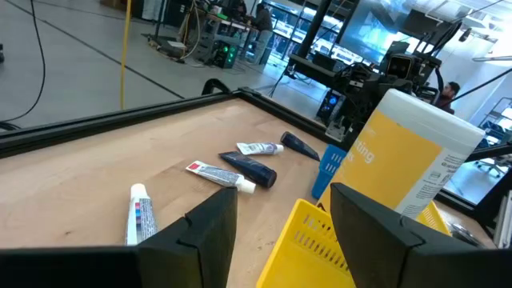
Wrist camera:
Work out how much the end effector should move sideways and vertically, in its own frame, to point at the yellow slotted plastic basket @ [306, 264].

The gripper should go 0.047 meters to the right and 0.180 meters down.

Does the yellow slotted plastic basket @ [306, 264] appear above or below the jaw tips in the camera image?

The yellow slotted plastic basket @ [306, 264] appears below the jaw tips in the camera image.

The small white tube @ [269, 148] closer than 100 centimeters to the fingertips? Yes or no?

yes

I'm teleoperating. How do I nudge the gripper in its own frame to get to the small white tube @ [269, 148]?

Using the gripper's own axes, the move from the fingertips to the small white tube @ [269, 148] is 0.010 meters to the right, 0.122 meters down and 0.385 meters forward.

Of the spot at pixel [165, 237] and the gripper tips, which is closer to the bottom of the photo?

The spot at pixel [165, 237] is nearer the bottom of the photo than the gripper tips.

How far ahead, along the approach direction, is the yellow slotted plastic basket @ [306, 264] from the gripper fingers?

Something like 0.143 meters.

